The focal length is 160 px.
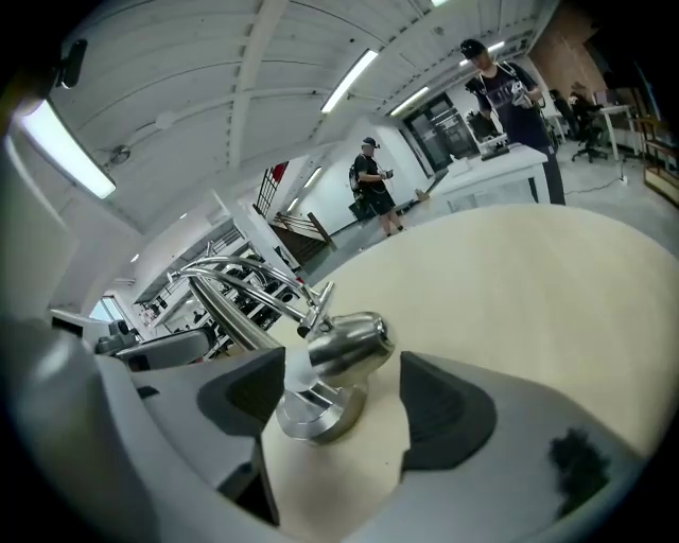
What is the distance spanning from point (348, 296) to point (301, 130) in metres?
3.98

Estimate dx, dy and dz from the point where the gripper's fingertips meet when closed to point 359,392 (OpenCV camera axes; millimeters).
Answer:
(27, 94, 62)

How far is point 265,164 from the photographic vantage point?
2707mm

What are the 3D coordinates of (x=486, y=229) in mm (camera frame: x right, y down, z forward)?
(328, -99, 285)

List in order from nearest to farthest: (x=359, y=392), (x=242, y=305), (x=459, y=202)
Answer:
(x=359, y=392) → (x=459, y=202) → (x=242, y=305)

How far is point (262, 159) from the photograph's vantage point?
8.740 feet

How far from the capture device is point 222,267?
2.17 metres

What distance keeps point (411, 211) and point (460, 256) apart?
4.07m

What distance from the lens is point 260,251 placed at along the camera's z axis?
244.4cm

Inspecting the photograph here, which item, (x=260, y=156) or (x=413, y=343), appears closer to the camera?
(x=413, y=343)

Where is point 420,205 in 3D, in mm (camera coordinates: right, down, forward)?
(2006, -1750, 3691)

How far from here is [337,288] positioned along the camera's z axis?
0.53 meters

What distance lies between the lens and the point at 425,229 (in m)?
0.49

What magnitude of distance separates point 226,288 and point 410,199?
4.69m

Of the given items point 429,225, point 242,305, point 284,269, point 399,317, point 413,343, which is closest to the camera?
point 413,343

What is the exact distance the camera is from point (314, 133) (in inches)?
120.93

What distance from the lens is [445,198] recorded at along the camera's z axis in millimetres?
719

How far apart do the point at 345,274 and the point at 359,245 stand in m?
3.51

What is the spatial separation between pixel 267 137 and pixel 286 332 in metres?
3.50

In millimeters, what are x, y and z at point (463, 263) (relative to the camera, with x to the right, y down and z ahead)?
(228, -18, 261)

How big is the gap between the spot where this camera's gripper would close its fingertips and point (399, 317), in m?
0.19

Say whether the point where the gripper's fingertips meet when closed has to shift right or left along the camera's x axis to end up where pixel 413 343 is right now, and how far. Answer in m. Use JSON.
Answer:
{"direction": "right", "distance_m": 0.105}

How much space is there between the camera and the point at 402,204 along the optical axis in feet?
13.81

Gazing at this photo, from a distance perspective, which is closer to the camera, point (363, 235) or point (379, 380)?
point (379, 380)

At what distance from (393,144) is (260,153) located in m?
3.42

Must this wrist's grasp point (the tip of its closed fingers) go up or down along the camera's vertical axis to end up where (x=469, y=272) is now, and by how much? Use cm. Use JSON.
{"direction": "up", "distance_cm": 5.5}

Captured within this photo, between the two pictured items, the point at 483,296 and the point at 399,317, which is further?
the point at 399,317
